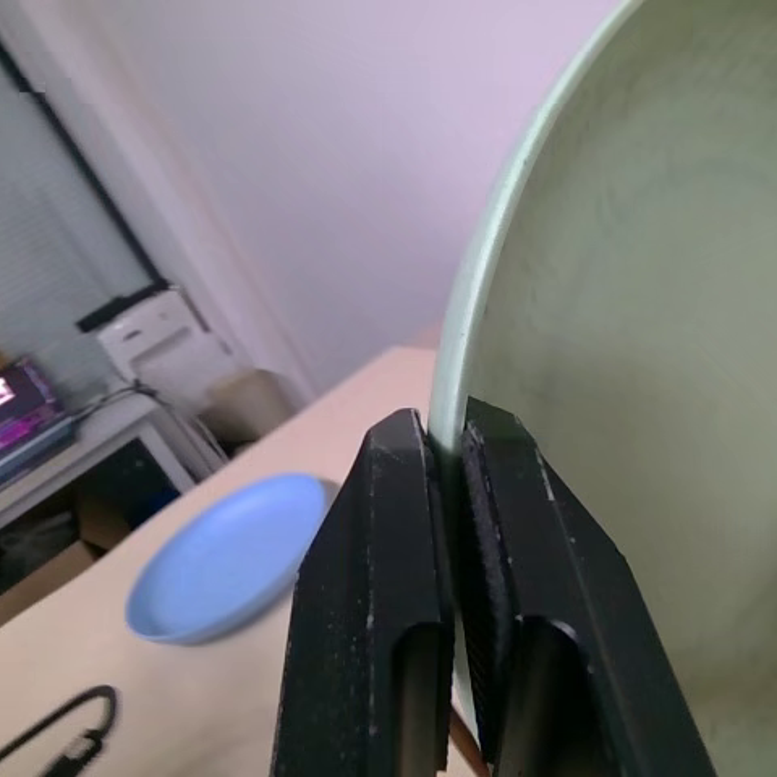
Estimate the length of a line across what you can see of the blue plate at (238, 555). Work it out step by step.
Physical size ≈ 20.9 cm
Edge pixels: (141, 636), (324, 486)
Size in pixels = √((324 - 141)² + (636 - 486)²) = 237 px
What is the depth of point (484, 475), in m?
0.07
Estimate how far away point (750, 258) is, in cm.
14.0
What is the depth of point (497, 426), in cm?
7.8
